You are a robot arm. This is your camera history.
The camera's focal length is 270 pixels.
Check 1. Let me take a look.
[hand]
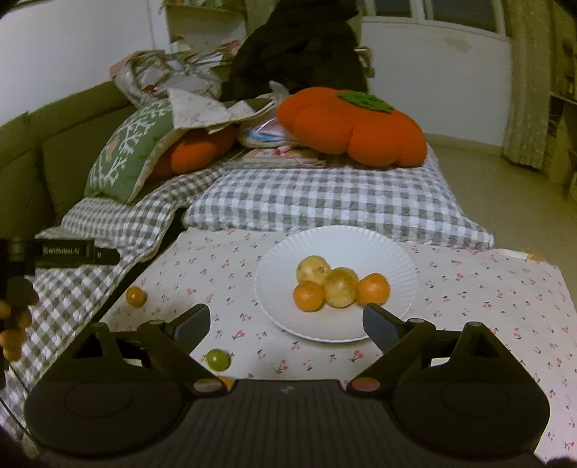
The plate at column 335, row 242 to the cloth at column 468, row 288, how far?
They're about 0.223 meters apart.
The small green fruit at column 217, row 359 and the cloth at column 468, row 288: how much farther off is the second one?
I'd say 0.049 meters.
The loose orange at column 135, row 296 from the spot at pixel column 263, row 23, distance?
roughly 2.252 meters
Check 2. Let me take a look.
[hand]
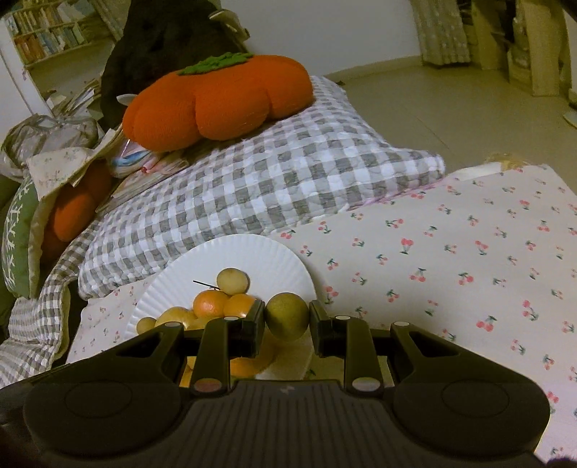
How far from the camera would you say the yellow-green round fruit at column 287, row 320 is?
It's 0.130 meters away.
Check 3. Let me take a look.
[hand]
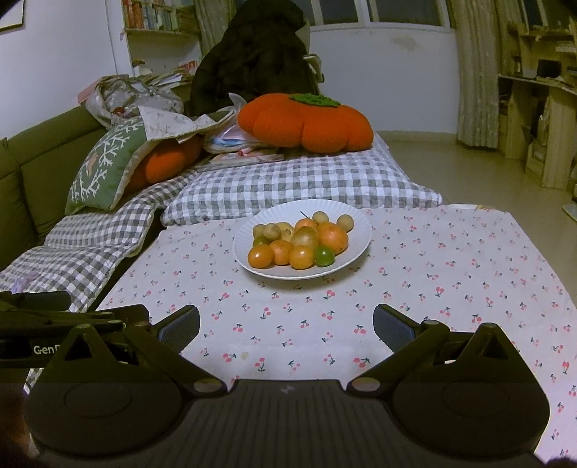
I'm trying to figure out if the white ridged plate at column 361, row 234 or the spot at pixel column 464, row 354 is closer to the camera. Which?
Closer: the spot at pixel column 464, row 354
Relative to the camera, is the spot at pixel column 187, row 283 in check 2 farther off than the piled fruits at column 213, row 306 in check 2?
yes
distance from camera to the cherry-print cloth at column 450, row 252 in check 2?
The camera is 0.211 meters from the cherry-print cloth at column 450, row 252 in check 2.
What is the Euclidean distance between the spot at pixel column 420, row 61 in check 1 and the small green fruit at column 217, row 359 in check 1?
~2.300 meters
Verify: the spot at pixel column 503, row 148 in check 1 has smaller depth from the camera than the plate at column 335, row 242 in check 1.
no
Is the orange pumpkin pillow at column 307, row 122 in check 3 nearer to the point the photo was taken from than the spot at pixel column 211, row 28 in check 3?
yes
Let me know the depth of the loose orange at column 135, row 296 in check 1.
About 0.385 meters.
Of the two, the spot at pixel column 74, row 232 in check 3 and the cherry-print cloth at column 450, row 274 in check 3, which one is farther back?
the spot at pixel column 74, row 232 in check 3
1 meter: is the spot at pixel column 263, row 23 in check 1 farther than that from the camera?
yes
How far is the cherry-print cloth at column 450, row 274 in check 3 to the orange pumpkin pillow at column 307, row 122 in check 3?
My estimate is 0.445 meters.
